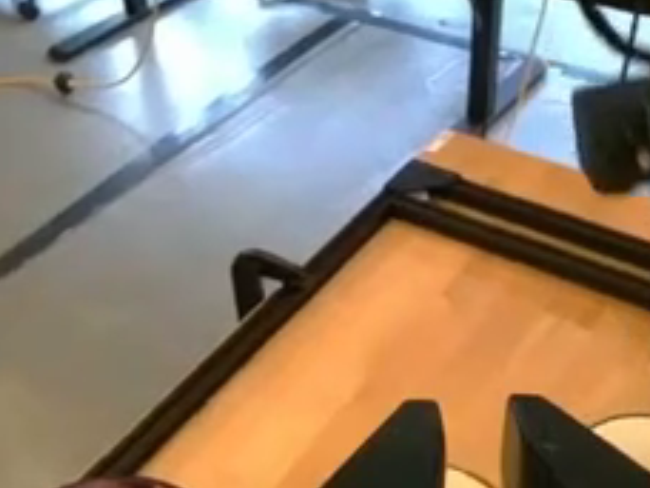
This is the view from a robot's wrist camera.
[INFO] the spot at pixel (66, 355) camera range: 203cm.
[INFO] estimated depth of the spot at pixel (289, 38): 321cm.
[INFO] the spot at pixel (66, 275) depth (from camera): 225cm.
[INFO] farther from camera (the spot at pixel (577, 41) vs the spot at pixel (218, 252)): The spot at pixel (577, 41).
